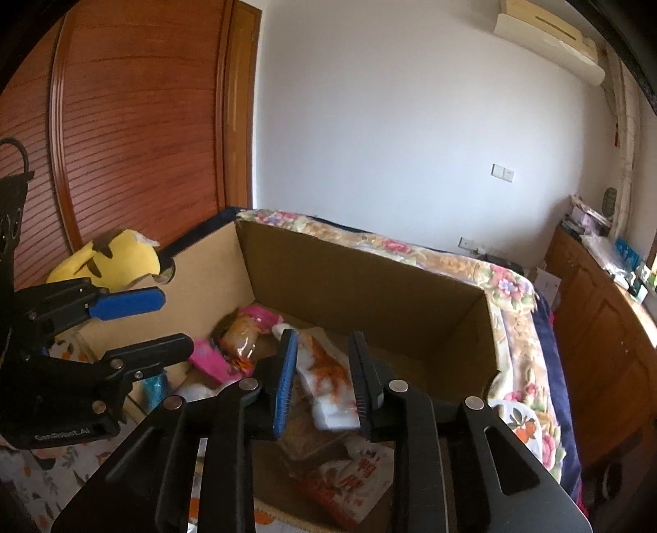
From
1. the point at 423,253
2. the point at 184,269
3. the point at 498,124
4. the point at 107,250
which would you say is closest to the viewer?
the point at 184,269

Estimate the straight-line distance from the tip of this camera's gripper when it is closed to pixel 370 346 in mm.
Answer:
200

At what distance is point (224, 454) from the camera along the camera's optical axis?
48 millimetres

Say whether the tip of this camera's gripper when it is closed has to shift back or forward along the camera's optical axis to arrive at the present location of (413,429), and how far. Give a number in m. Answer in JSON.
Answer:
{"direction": "back", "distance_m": 0.073}

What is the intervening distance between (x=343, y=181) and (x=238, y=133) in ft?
2.97

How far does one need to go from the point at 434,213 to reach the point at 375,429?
6.107ft

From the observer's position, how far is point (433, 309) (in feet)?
0.81

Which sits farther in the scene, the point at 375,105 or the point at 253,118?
the point at 253,118

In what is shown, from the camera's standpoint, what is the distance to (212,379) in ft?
0.79

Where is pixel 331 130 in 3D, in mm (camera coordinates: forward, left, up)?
(1644, -72, 1035)

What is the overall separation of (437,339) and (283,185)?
199.4 centimetres

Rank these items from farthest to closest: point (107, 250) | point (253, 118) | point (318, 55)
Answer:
point (253, 118) → point (318, 55) → point (107, 250)

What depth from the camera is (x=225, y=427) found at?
0.06 meters

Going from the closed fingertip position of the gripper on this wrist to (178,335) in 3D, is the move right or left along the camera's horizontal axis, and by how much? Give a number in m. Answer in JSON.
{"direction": "left", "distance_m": 0.079}

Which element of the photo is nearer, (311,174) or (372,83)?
(372,83)

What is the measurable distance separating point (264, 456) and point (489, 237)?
6.408 feet

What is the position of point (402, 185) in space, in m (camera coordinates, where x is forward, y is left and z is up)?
(1.669, -0.579, 0.616)

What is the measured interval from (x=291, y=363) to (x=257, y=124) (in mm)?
2191

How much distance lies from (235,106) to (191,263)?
6.038 feet

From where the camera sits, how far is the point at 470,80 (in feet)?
3.52

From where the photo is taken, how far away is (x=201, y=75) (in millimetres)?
670

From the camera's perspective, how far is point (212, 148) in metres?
0.90

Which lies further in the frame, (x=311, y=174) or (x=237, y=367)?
(x=311, y=174)

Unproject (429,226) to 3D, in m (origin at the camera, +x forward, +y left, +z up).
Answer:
(1.740, -0.801, 0.336)

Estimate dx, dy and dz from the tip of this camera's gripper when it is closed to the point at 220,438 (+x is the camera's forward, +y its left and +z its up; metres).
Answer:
(-0.076, 0.028, -0.008)

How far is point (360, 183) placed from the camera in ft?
5.84

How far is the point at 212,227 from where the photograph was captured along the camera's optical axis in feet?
3.12
